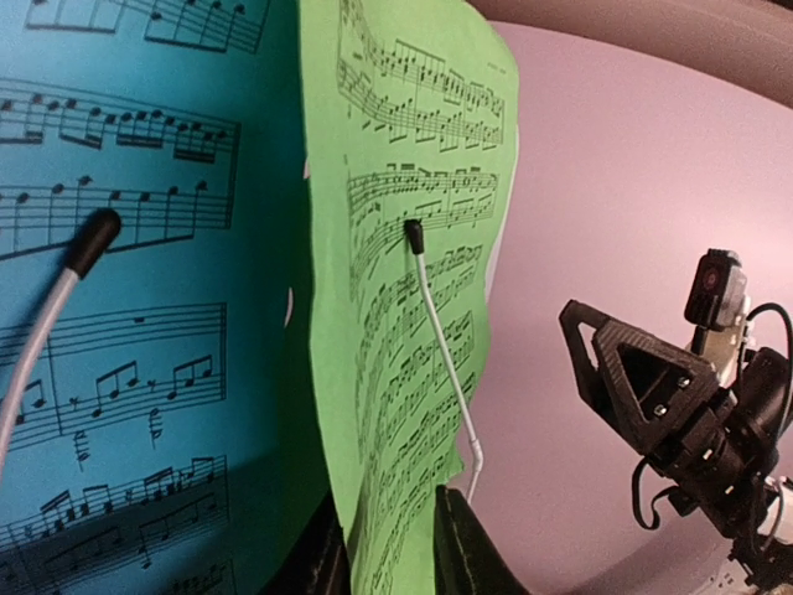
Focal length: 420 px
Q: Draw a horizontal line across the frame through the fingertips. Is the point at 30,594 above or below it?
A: below
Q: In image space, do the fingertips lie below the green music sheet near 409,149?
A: yes
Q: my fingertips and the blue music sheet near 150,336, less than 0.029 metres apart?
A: no
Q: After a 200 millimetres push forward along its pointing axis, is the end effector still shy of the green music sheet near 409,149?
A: no
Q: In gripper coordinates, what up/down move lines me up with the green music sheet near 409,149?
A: 0.072 metres up
